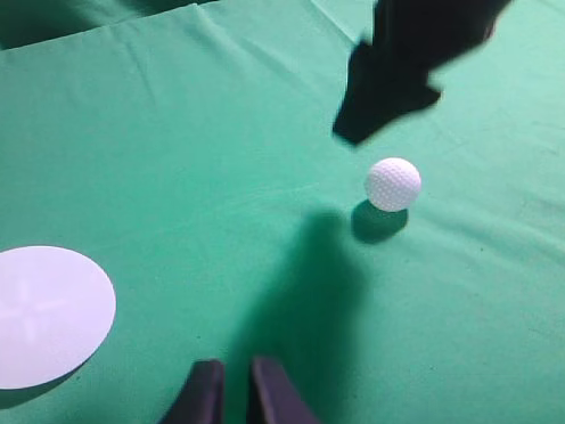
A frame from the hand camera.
How wide does the ball seen at [393, 182] measure?

About 1.5 inches, judging by the image.

